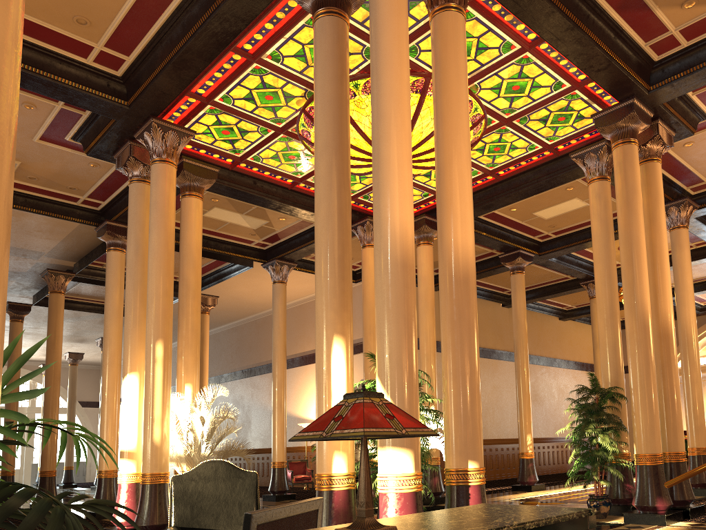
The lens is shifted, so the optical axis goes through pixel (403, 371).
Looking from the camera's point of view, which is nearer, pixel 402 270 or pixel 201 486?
pixel 201 486

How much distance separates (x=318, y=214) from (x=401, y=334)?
1618mm

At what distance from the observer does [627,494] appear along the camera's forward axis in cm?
906

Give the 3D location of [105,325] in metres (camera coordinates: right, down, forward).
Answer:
(-5.92, -0.93, 12.02)

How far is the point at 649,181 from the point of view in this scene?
361 inches

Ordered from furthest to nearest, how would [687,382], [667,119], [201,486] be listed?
[687,382] → [667,119] → [201,486]

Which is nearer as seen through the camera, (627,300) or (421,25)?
(421,25)

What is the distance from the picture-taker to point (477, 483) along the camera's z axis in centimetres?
527

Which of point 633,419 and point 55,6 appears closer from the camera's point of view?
point 55,6

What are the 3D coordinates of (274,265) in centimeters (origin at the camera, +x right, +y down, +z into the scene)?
(-315, -264, 1486)

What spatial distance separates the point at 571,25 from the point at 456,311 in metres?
4.02

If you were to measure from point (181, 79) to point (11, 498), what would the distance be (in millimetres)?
7925

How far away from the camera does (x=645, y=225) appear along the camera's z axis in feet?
30.0

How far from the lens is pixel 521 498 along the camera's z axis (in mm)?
12440

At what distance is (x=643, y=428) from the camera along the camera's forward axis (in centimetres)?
812

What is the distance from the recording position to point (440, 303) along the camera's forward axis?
560 cm

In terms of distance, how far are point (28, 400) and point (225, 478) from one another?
3189 centimetres

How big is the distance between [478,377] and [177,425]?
5.75m

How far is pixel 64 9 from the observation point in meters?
6.80

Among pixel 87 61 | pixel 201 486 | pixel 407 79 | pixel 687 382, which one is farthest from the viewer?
pixel 687 382

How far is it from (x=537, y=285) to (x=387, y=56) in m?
15.0

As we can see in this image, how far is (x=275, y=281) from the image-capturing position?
49.1ft

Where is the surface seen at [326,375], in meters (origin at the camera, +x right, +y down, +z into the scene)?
(-0.66, 0.03, 5.40)
